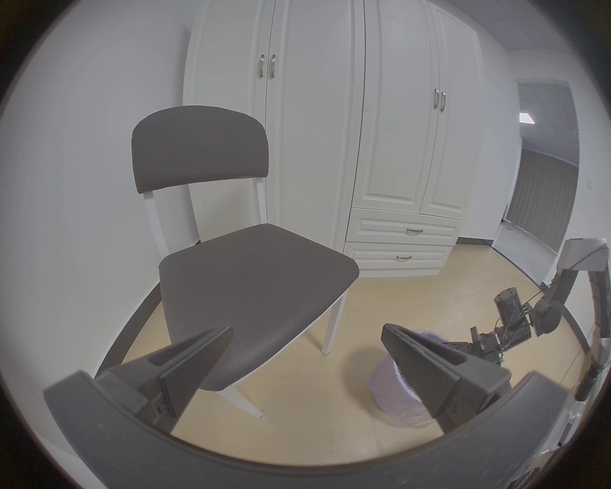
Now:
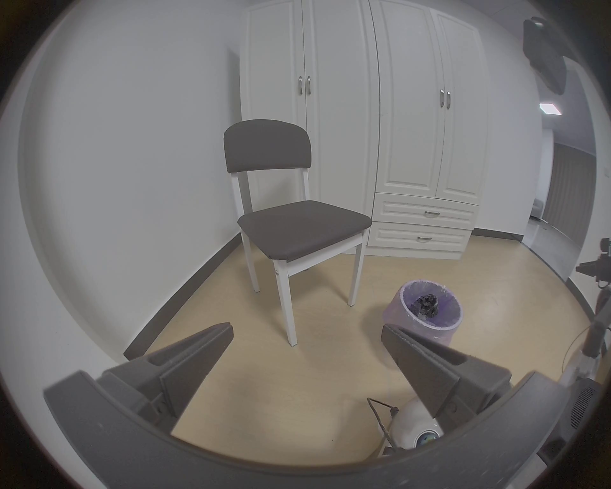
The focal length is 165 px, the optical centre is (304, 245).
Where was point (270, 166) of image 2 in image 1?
[204, 178]
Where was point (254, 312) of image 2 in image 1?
hidden
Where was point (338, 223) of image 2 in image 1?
[309, 282]
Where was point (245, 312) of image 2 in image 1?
hidden
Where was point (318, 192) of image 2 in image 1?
[278, 209]
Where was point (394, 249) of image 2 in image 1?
[370, 270]
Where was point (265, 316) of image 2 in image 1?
hidden
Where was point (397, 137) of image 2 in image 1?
[382, 140]
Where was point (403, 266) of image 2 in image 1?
[380, 291]
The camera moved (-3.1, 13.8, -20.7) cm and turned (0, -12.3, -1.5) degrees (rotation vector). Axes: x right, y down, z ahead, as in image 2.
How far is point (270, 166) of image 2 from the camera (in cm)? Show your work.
Same point in image 1: (204, 178)
Lens distortion: too large to triangulate
Depth by eye ≈ 63.0 cm
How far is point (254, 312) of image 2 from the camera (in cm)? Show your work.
Same point in image 1: hidden, so can't triangulate
Depth by eye ≈ 73.0 cm
